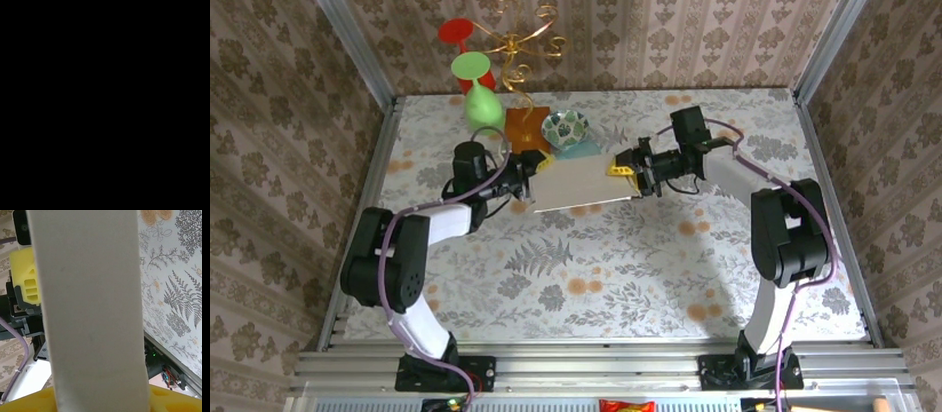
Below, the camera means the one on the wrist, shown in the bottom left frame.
Pick the farther one: the spot at (24,372) or the spot at (80,373).

spot at (24,372)

Now find how far the box at pixel (93,308) is from the spot at (189,371). Answer in mm. No need to be exact. Just the number.

439

How far into the scene is the box at pixel (93,308), counting from the camera (mm)? No need to be exact. Just the number.

55

does the spot at (20,231) sit further than 600 mm away from the lens
(Y/N)

N

